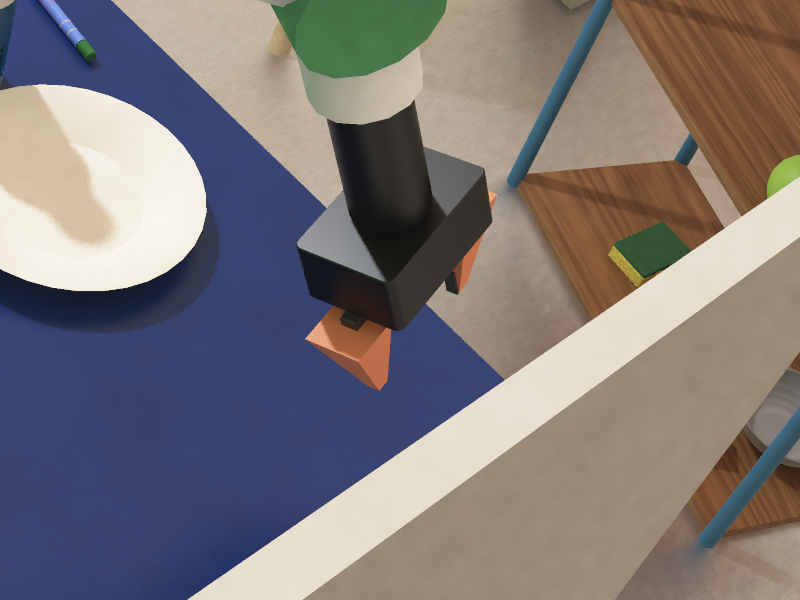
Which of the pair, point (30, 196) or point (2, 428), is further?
point (30, 196)

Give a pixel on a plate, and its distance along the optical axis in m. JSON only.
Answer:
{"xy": [92, 191], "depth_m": 1.080}

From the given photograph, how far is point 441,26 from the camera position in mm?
2432

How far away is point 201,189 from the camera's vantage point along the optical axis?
109.0cm

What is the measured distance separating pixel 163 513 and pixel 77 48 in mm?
339

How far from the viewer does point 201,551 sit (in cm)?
95.1

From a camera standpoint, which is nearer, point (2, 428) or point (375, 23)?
point (375, 23)

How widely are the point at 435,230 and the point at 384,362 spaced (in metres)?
0.080

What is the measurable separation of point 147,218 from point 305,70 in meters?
0.306

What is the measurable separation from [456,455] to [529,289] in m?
1.584

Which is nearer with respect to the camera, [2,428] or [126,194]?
[2,428]

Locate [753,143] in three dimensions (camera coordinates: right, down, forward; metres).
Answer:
(0.373, -0.165, 1.958)

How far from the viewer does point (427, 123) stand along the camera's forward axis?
2.303 m

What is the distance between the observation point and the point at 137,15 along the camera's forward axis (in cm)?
226.8

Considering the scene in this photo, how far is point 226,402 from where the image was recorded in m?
1.017

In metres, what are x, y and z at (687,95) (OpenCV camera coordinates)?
(0.306, -0.218, 1.976)

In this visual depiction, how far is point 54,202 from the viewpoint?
3.498 feet

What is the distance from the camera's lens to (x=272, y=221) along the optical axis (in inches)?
43.87
